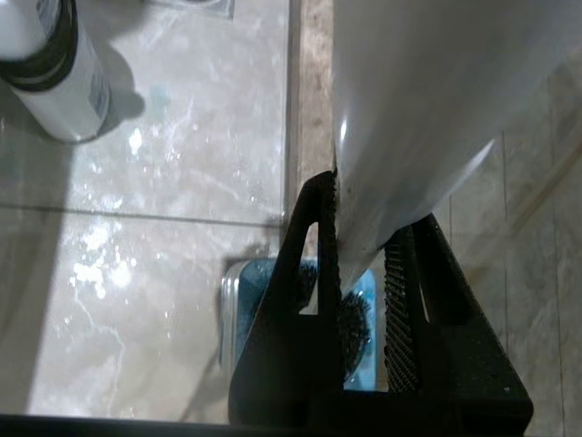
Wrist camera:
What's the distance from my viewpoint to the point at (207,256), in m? 0.461 meters
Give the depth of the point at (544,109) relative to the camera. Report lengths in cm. 57.1 centimeters
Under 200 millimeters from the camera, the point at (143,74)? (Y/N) N
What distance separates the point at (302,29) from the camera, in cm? 45.6 centimeters
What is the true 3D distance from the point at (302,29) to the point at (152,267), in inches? 11.6 inches
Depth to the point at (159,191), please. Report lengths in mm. 460 millimeters
